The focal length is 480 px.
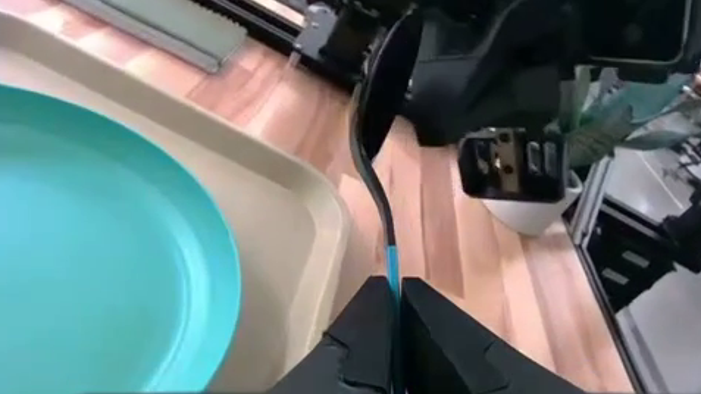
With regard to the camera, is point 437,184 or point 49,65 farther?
point 437,184

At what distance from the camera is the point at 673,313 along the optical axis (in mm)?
2737

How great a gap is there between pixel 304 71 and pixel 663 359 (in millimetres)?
2567

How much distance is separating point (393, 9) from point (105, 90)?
1.117ft

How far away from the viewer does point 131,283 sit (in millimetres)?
267

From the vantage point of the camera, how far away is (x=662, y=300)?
9.192 ft

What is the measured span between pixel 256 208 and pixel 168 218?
7.7cm

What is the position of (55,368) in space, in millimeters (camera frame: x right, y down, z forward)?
(-135, 78, 216)

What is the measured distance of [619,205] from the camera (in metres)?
0.734

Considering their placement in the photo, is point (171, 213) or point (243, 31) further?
point (243, 31)

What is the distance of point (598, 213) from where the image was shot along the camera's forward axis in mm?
690

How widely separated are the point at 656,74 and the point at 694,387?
278.2cm

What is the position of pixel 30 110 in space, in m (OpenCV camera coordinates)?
(-0.197, -0.053, 0.299)

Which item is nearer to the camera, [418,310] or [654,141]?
[418,310]

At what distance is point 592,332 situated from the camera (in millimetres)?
462

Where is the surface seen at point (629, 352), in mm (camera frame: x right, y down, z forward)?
(286, 158, 468)

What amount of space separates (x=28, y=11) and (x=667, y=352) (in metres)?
2.937

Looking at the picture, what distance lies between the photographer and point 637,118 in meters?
0.491

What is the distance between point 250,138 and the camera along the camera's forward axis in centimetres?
39.7

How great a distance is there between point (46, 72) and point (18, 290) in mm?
216

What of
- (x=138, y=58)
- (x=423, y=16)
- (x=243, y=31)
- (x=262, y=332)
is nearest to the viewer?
(x=423, y=16)

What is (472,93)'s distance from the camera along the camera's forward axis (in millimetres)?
182

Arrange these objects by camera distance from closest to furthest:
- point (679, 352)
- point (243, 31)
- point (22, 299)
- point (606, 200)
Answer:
point (22, 299), point (243, 31), point (606, 200), point (679, 352)
